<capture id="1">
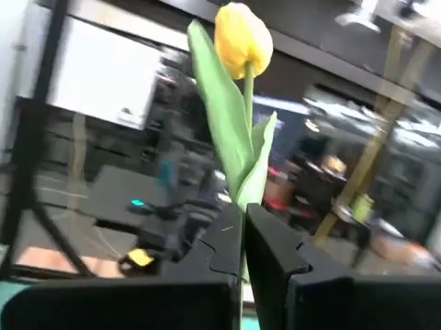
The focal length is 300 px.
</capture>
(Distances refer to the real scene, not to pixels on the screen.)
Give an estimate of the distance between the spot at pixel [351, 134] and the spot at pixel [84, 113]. 3.30 metres.
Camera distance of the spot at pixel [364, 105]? 3.92 metres.
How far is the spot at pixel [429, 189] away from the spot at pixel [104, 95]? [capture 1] 4.65 metres.
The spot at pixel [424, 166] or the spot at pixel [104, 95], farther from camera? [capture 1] The spot at pixel [424, 166].
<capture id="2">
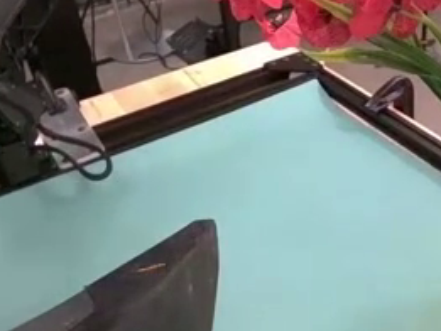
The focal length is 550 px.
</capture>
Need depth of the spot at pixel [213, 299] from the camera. 0.10 metres.
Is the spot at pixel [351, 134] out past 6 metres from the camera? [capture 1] No.
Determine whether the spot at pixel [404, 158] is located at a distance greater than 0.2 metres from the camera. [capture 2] Yes.
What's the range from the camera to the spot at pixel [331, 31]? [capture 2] 0.25 metres.
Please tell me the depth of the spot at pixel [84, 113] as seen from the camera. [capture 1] 3.11 metres.
